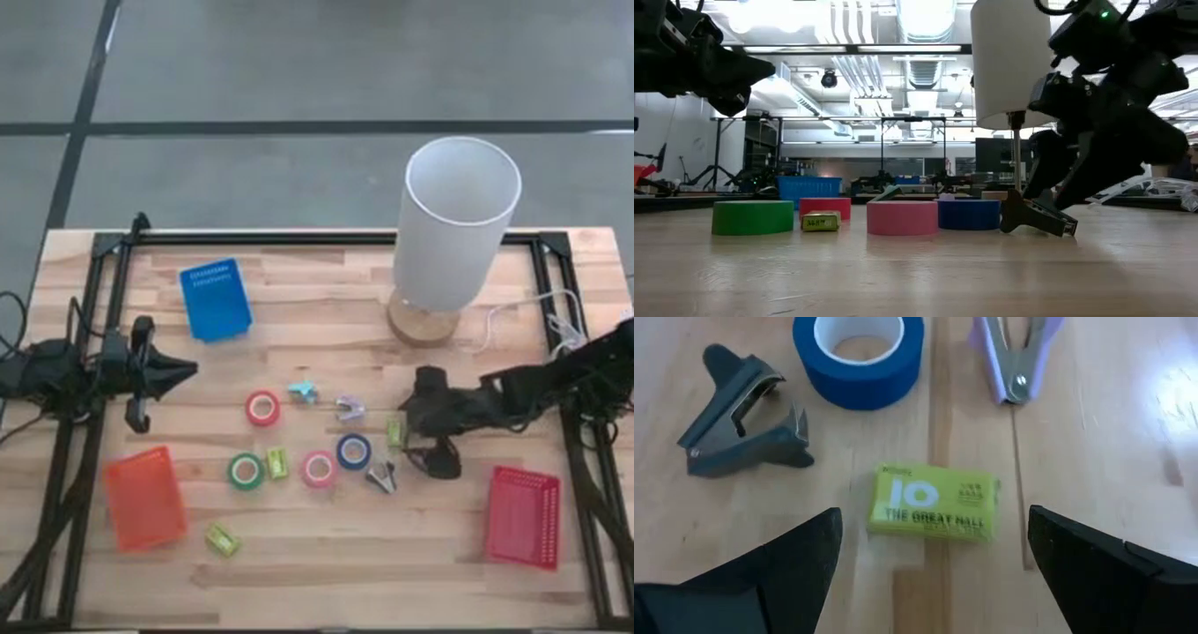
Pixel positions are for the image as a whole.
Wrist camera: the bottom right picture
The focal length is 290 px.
Query: What is the up/down distance the TCP must travel in the tool frame to align with the yellow-green staple box at <934, 502>, in cm? Return JSON. Use signs: + is down.
Result: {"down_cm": -0.3}
Query: left or right of the jaws: the grey staple remover at <718, 427>
Return JSON.
Result: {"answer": "left"}
Query: Quick one: depth of the grey staple remover at <718, 427>, in cm? Return JSON.
Result: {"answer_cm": 11.5}
Query: How far should I advance the hand so its fingertips are level with the yellow-green staple box at <934, 502>, in cm? Return JSON.
Result: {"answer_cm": 1.1}
Query: How much do the fingers need to go left or right to get in line with the yellow-green staple box at <934, 502>, in cm? Return JSON. Positive means right.
Result: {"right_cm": -0.2}
